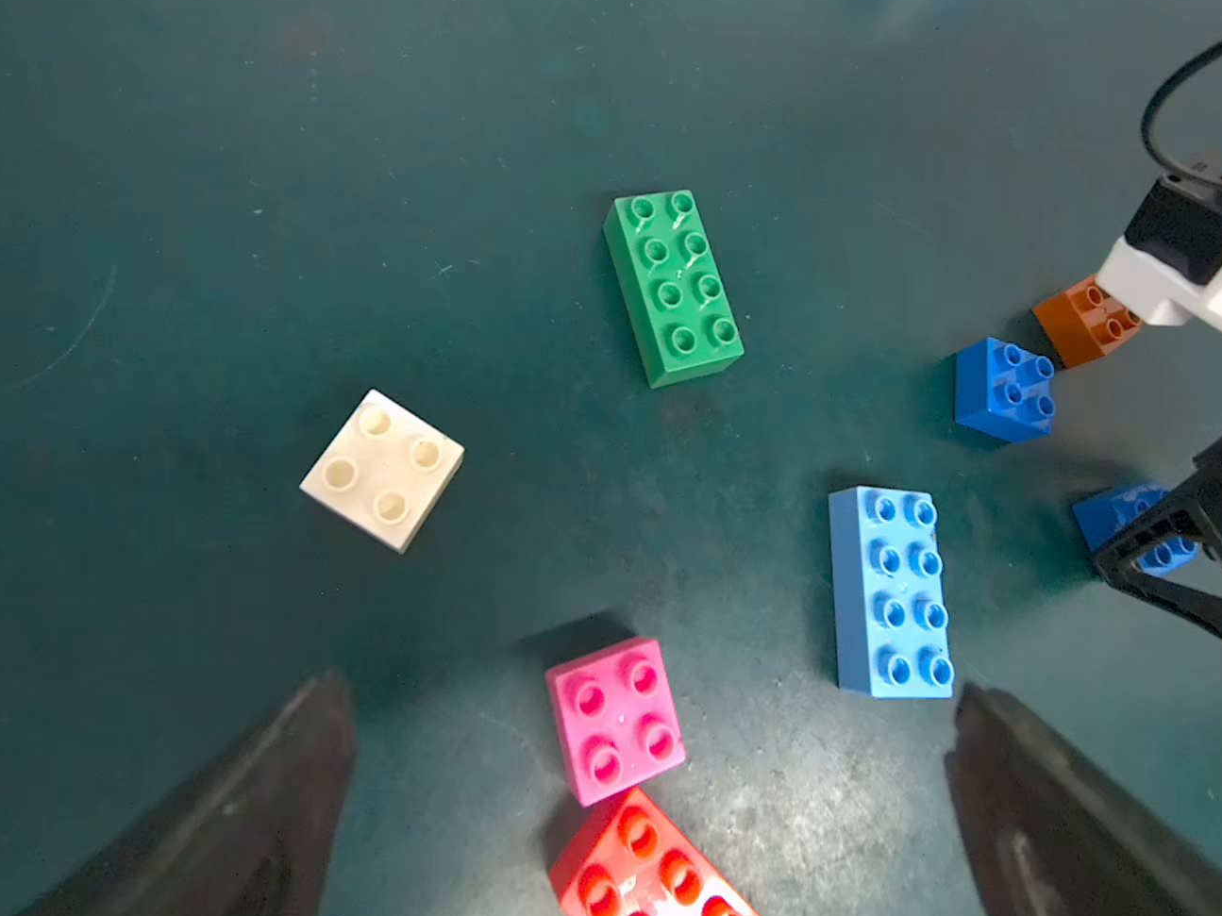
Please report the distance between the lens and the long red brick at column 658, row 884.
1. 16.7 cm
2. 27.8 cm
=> 1
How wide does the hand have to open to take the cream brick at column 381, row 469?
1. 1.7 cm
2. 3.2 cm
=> 2
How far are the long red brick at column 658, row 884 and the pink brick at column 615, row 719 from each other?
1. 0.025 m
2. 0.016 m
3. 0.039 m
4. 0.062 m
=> 3
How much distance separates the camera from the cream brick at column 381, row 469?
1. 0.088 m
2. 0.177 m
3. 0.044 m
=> 2
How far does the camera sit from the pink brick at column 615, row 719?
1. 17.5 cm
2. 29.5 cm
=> 1
